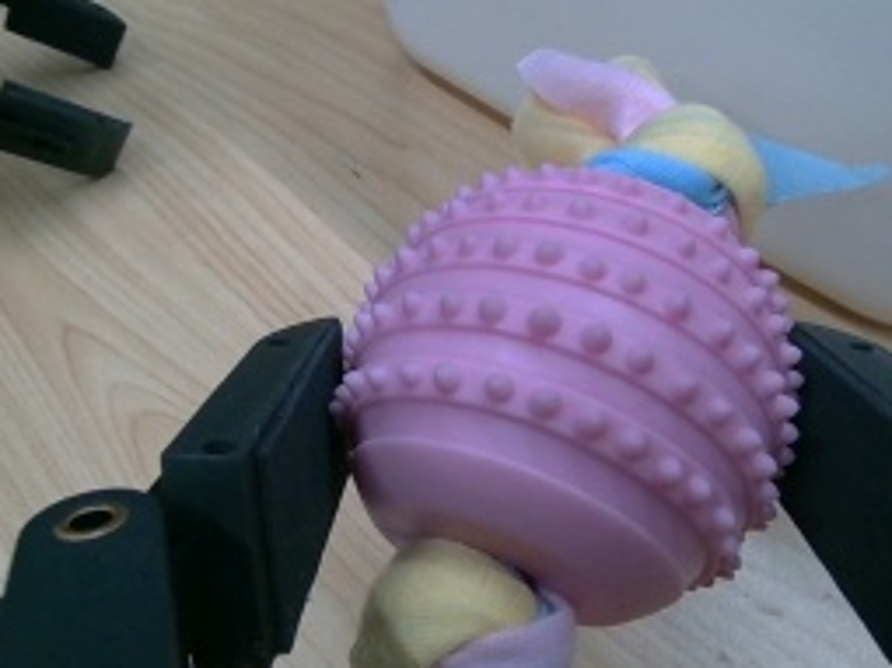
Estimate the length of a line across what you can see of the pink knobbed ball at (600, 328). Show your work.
True size ≈ 4.5 cm
Edges: (504, 557), (659, 190)
Size in the image = √((659 − 504)² + (557 − 190)²) = 398 px
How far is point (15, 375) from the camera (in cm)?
22.7
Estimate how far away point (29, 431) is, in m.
0.215
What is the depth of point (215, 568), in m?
0.072
